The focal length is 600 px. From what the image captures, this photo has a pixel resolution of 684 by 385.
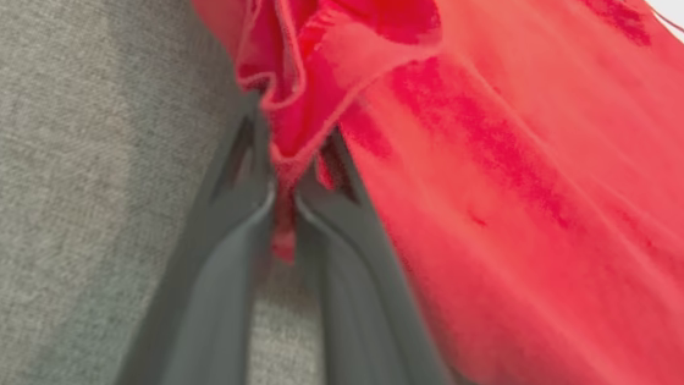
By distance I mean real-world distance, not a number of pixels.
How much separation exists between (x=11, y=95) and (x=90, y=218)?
3.0cm

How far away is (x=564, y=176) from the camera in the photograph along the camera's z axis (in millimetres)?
195

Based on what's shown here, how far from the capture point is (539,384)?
16.0 cm

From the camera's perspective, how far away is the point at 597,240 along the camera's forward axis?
0.19m

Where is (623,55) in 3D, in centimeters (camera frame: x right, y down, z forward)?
(13.1, -6.4, 28.9)

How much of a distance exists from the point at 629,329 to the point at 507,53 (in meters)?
0.10

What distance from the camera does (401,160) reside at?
0.16m

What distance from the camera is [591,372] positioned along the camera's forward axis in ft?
0.54

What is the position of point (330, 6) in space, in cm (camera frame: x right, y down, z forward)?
(-0.3, -4.7, 14.8)

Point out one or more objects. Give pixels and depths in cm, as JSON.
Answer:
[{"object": "garment", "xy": [522, 149], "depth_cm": 18.9}]

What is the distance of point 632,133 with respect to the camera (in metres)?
0.26

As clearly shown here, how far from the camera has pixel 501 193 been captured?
0.599ft

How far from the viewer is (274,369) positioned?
12.7 cm

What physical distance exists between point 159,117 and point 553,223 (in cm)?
12.0

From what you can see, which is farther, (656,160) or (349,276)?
(656,160)

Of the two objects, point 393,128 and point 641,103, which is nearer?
point 393,128

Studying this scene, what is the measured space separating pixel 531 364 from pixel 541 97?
107 mm

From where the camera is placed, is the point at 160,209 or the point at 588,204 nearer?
the point at 160,209
